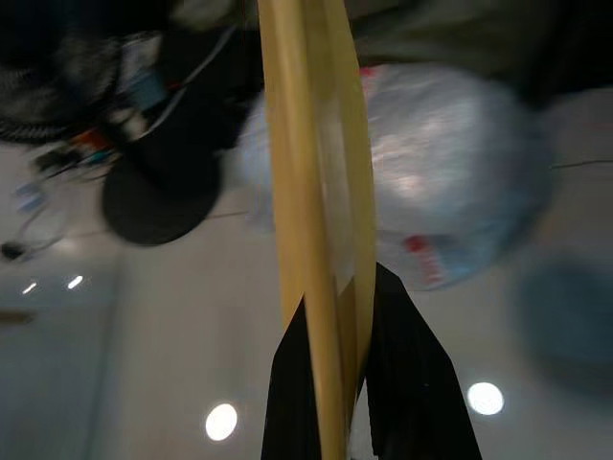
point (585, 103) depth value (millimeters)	876
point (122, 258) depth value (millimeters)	921
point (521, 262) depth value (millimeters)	758
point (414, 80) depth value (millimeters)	532
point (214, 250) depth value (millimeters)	860
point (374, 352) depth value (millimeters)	71
